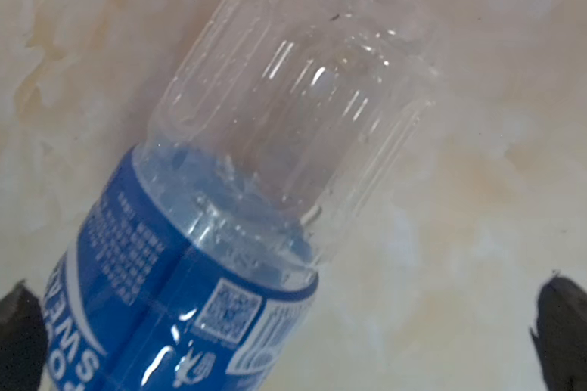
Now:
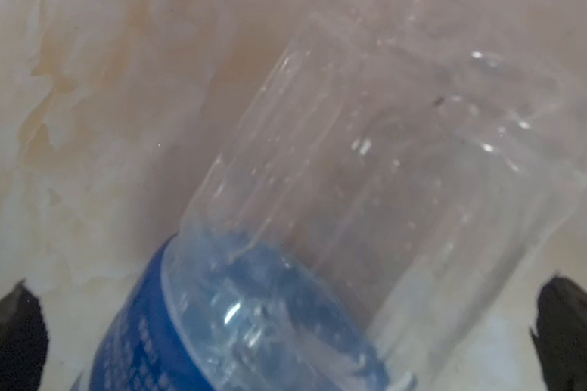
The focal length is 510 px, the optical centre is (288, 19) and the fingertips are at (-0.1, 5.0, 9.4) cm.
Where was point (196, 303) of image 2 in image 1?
[162, 177]
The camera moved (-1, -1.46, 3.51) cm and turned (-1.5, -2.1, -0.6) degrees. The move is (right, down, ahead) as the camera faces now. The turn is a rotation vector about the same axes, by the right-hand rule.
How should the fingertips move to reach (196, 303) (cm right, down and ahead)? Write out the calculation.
In image 1: (162, 177)
Lens distortion: small
Without the rotation = (162, 177) rotated by (1.5, 2.1, 0.6) degrees = (181, 160)
Disparity in y = 160 − 303 = -143 px
Pixels from centre = 160 − 19 = 141 px
Depth = (focal length × move down − pixels from centre × move ahead) ÷ disparity = (510 × (-1.46) − 141 × 3.51) ÷ (-143) = (-744.6 − 494.91) ÷ (-143) = -1239.51 ÷ (-143) = 8.7 cm
Right of the camera ≈ -1.6 cm
Down from the camera ≈ 4.5 cm
Offset = (right, down, depth) − fingertips = (-1.6, 4.5, 8.7) − (-0.1, 5.0, 9.4) = (-1.5, -0.5, -0.7) cm
If I closed now, would that point be between the fingertips? yes
